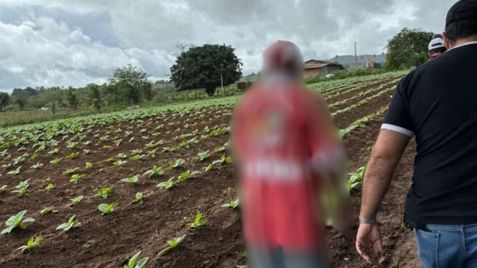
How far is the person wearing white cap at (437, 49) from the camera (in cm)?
513.3
